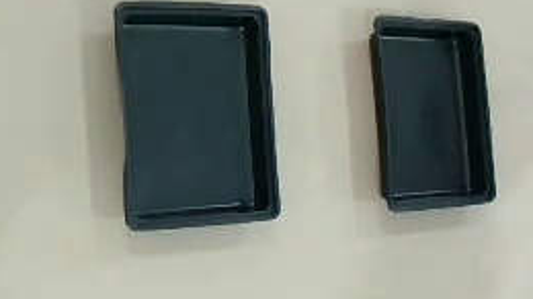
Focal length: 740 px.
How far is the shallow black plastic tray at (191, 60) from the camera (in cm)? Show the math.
True span ~ 12.9 cm
Opposite edges: (124, 117), (271, 108)
Span in pixels = sqrt((271 - 124)**2 + (117 - 108)**2) = 147 px
Depth = focal length * true span / span in pixels = 740 * 12.9 / 147 = 64.9 cm
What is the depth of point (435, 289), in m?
0.737
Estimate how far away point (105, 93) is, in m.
0.619
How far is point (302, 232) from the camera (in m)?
0.683
